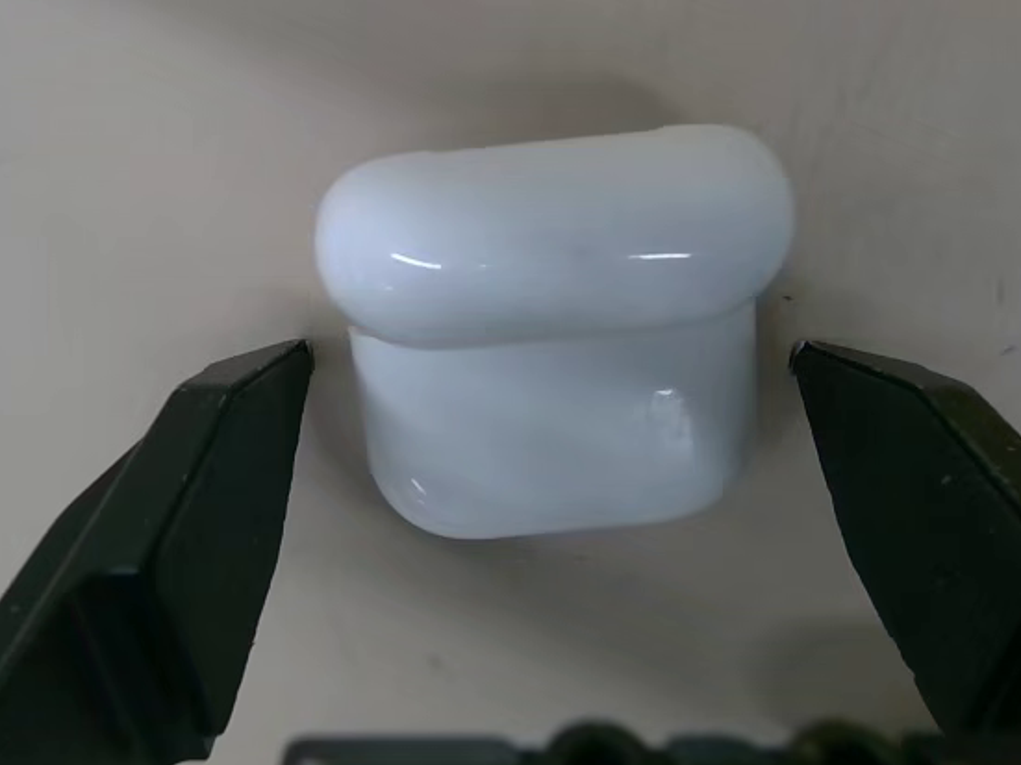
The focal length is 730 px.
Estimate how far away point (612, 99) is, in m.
0.093
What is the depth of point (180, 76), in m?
0.094
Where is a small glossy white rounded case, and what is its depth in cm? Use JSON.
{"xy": [545, 299], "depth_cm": 7.3}
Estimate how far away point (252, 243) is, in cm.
9.8
